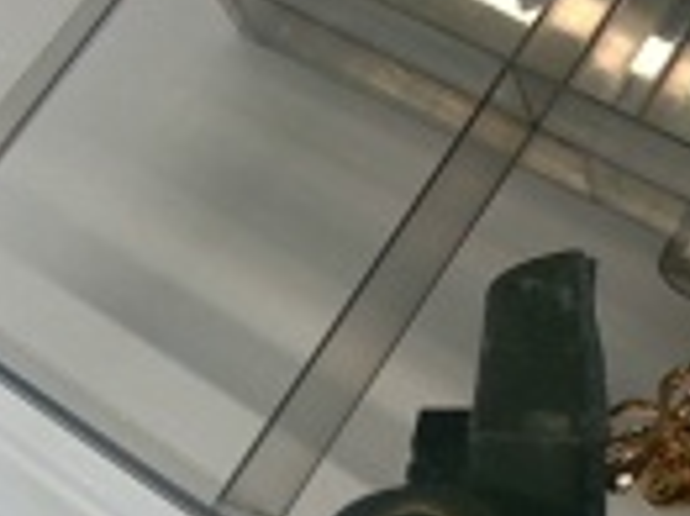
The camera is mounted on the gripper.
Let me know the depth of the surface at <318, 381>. 0.191 metres
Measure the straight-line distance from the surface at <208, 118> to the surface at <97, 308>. 0.040 metres
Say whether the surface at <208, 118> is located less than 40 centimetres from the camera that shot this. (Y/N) Y
